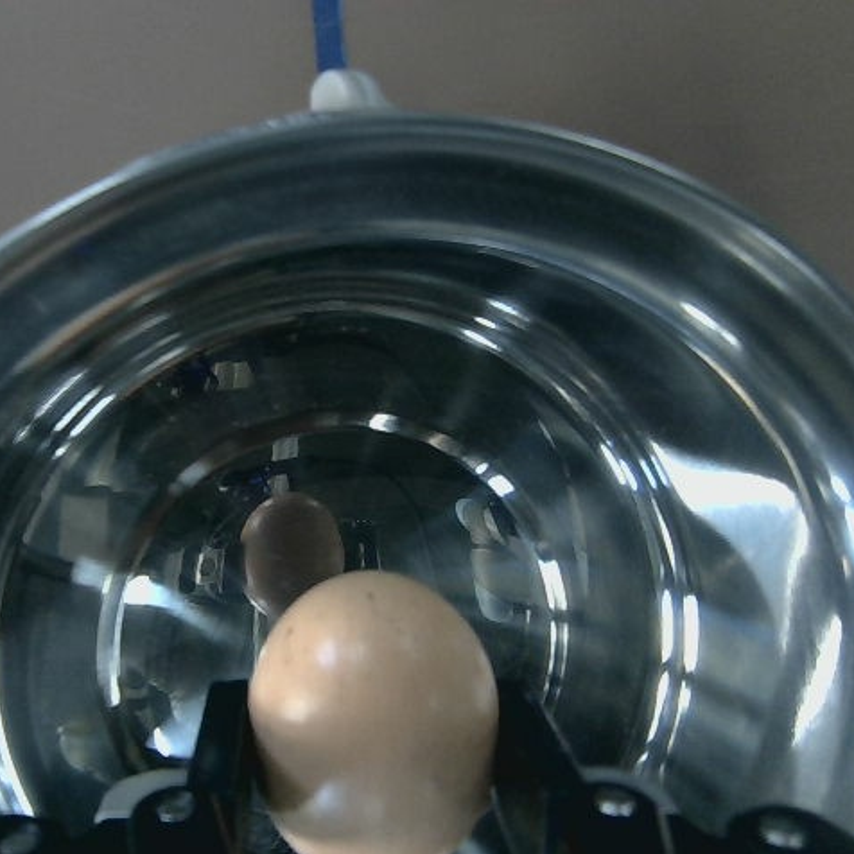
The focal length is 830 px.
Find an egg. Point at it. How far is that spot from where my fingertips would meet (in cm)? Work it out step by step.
Where the fingertips would meet: at (368, 731), depth ≈ 16.0 cm
Egg: at (374, 698), depth ≈ 13.4 cm
Ahead = object depth - fingertip depth = 13.4 - 16.0 = -2.6 cm
Right of the fingertips ≈ -0.1 cm
Down from the fingertips ≈ -1.5 cm
Straight-line distance = √(ahead² + right² + down²) = √((-2.6)² + (-0.1)² + (-1.5)²) = 3.0 cm
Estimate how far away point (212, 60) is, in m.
0.275
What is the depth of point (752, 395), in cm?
17.9
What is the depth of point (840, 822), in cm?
18.2
